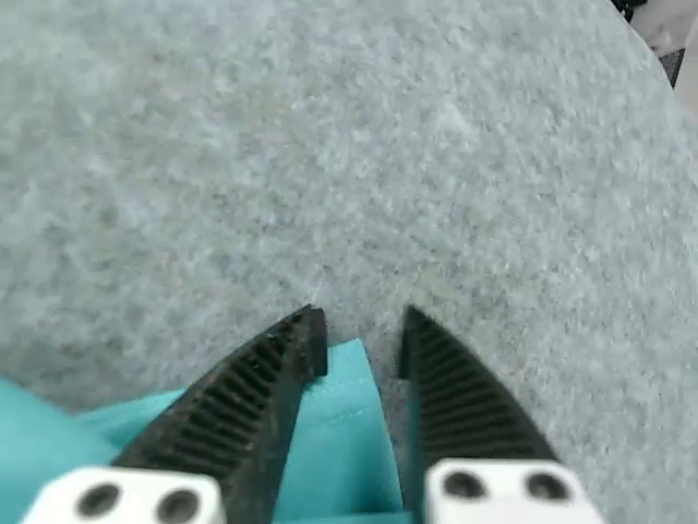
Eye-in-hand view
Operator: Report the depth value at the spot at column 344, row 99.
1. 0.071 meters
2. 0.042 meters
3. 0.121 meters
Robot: 3. 0.121 meters
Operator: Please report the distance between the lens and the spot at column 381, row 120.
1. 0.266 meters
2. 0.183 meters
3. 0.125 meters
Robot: 3. 0.125 meters
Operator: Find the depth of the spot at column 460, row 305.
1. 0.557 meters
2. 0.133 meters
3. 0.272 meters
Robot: 2. 0.133 meters
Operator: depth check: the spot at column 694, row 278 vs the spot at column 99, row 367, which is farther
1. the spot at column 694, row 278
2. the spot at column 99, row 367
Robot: 1. the spot at column 694, row 278
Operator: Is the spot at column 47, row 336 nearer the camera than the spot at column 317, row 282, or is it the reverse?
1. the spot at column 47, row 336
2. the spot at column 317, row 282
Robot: 1. the spot at column 47, row 336
